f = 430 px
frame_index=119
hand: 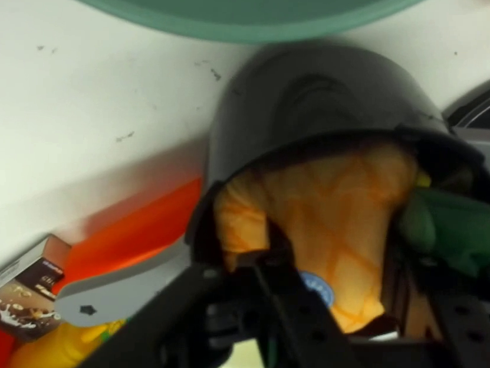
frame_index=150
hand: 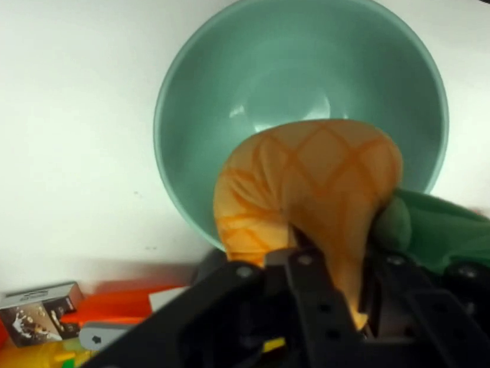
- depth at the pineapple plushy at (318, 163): 15.0 cm
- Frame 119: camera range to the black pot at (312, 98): 15.2 cm
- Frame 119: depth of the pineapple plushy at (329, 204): 14.4 cm
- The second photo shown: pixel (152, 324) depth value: 9.9 cm
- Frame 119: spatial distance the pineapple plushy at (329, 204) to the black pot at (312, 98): 3.8 cm
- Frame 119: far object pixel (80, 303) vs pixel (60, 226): pixel (60, 226)
